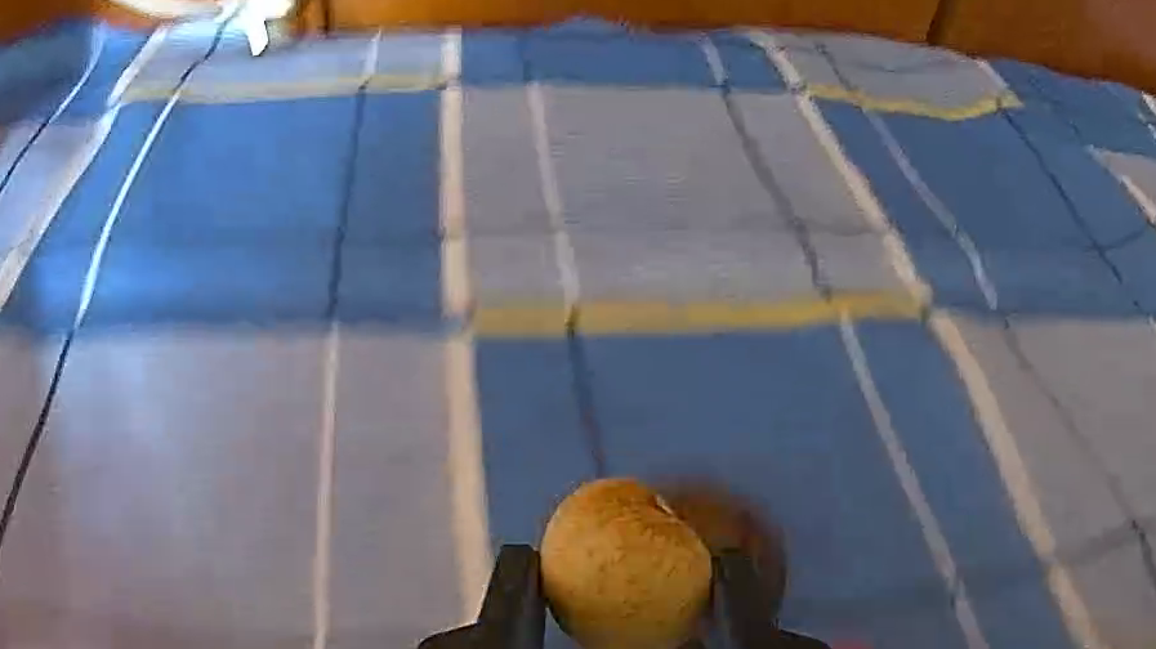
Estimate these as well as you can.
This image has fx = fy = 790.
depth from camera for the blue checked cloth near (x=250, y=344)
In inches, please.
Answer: 9.1
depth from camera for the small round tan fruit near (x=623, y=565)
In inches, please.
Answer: 4.2
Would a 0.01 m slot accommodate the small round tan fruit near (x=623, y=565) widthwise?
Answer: no
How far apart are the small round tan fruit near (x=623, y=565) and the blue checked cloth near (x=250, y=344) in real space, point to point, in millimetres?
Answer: 173
